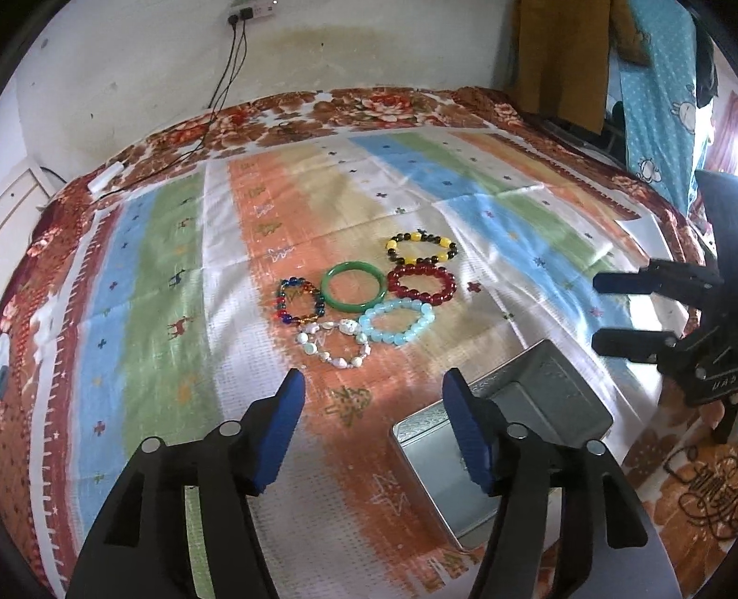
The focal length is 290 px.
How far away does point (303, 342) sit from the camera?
264mm

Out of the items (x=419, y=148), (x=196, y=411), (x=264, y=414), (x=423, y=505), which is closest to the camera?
(x=264, y=414)

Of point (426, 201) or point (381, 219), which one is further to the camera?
point (426, 201)

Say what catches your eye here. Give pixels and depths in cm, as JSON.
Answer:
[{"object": "tin", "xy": [546, 398], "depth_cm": 19.7}, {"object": "striped cloth", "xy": [182, 286], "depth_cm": 30.7}, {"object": "floral bedspread", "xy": [284, 118], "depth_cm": 74.7}]

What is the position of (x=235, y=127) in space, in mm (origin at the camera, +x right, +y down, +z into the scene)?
(-420, -541, 709)

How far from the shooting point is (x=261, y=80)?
720mm

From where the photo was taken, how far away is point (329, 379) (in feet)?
0.788

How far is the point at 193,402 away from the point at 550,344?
301 millimetres

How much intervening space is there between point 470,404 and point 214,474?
0.082 m

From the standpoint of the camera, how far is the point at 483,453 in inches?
2.66

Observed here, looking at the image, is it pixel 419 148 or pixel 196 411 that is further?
pixel 419 148

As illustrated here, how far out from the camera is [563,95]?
0.698m

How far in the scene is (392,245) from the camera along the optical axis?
357 millimetres

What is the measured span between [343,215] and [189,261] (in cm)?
23.3

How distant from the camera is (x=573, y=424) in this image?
0.166 metres

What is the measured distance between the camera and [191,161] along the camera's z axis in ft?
1.975

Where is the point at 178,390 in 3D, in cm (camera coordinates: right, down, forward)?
(-18.0, 8.5, 21.7)

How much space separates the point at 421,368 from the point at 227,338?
0.191 m
